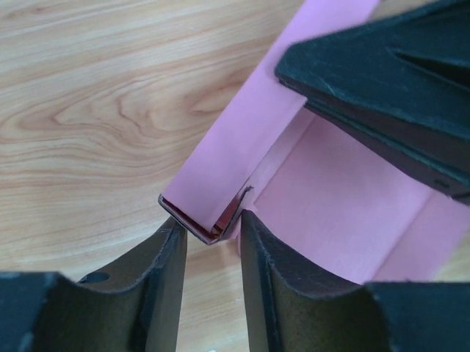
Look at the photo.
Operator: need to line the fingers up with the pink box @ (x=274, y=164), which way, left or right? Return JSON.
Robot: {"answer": "right"}
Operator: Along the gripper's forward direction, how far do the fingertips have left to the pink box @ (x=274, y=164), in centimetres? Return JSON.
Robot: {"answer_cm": 4.4}
